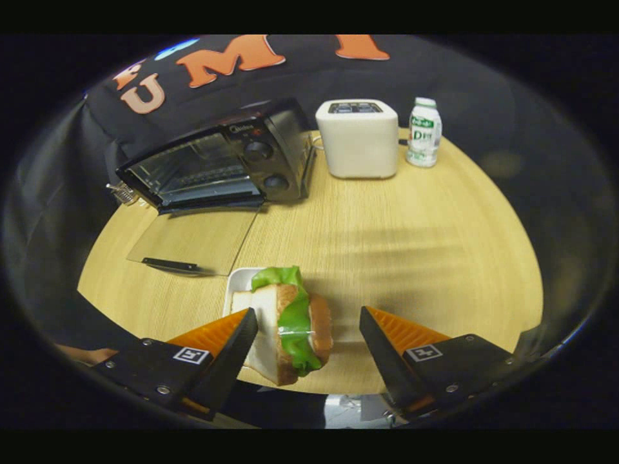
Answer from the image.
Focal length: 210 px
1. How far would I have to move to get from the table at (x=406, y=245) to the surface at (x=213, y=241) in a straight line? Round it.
31 centimeters
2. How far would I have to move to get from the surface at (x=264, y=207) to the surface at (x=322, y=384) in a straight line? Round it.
28 centimeters
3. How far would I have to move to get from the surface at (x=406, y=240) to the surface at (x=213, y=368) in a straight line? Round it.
27 centimeters
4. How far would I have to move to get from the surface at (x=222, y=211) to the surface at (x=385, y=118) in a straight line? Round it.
33 centimeters
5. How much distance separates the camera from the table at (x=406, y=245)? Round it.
The table at (x=406, y=245) sits about 25 centimeters away.
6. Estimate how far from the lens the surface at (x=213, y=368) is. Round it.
Around 6 centimeters.
